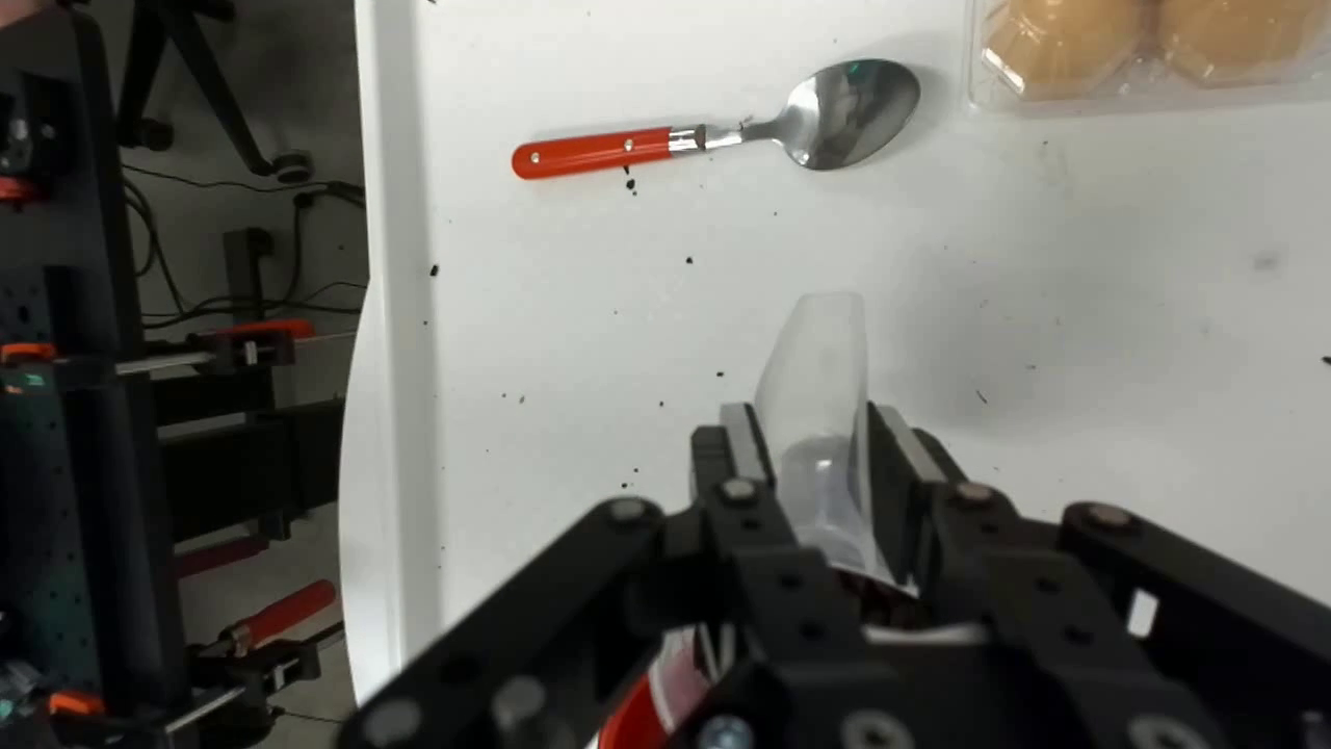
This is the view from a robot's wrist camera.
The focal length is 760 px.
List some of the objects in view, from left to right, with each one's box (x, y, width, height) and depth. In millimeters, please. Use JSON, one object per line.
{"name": "red handled clamp", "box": [200, 579, 136, 77], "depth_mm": 510}
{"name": "plastic egg carton", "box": [964, 0, 367, 115], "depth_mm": 235}
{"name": "brown egg", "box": [983, 0, 161, 100], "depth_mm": 230}

